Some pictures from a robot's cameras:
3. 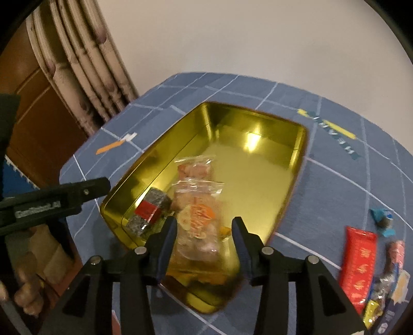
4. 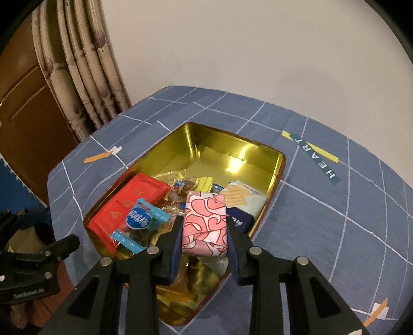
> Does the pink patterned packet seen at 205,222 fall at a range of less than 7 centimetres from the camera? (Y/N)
N
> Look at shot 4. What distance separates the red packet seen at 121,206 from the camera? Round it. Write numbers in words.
Seventeen centimetres
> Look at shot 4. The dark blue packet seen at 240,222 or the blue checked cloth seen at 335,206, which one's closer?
The dark blue packet
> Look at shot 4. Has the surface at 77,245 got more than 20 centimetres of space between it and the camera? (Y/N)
N
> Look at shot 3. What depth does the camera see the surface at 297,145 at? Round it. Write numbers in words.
Twenty centimetres
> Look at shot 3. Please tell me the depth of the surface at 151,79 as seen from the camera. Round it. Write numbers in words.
Seventy centimetres
